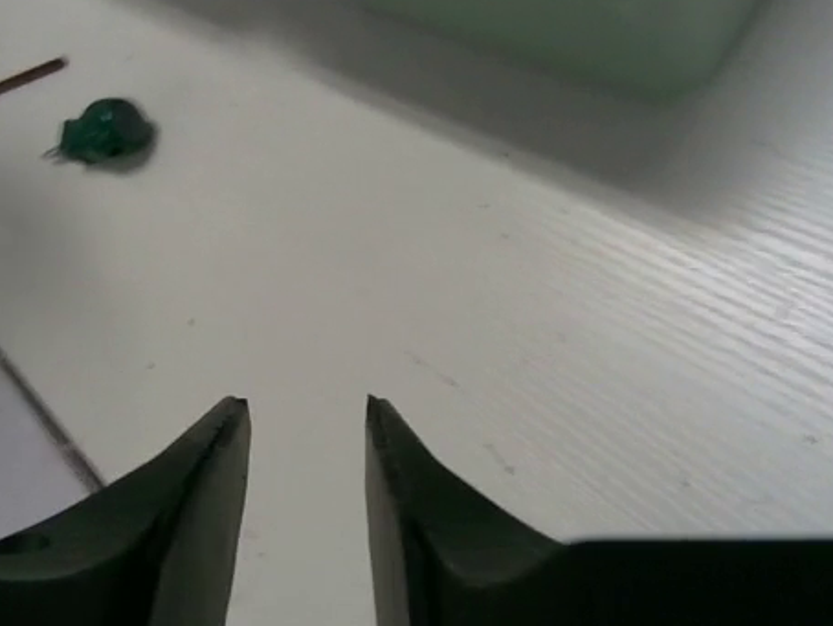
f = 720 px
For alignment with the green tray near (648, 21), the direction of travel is right.
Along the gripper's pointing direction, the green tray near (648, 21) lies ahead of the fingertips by 11.5 centimetres.
